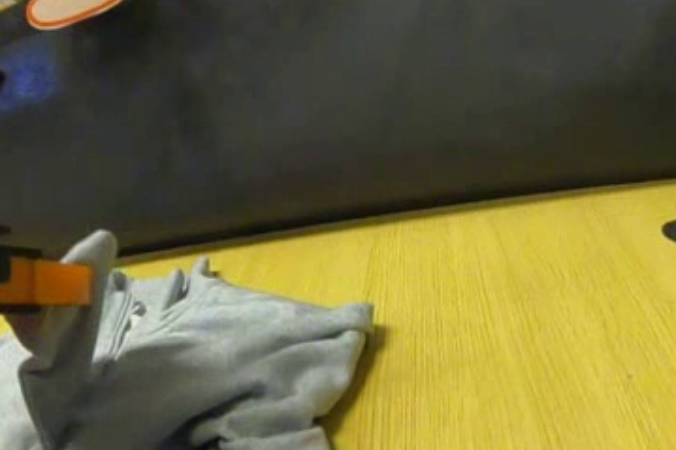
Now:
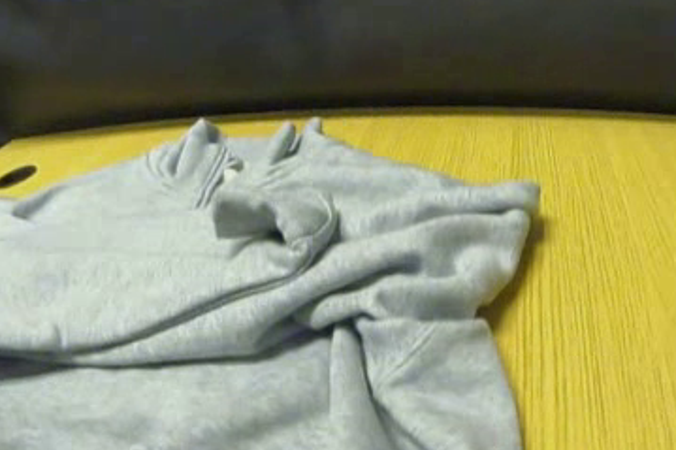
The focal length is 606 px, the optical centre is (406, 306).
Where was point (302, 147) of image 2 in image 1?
[189, 289]
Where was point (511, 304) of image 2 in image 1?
[347, 408]
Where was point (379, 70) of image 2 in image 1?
[249, 199]
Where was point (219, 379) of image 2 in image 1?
out of view
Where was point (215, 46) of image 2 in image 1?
[109, 193]
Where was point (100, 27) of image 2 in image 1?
[10, 184]
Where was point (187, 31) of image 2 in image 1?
[83, 182]
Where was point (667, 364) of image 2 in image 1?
[471, 440]
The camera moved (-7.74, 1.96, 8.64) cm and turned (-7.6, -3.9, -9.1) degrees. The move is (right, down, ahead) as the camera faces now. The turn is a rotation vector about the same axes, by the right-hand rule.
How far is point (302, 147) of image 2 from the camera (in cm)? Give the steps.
Same point in image 1: (189, 289)
Lens distortion: too large to triangulate
Depth ≈ 50.4 cm
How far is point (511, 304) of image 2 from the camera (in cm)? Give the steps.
Same point in image 1: (347, 408)
Lens distortion: too large to triangulate
Depth ≈ 33.5 cm
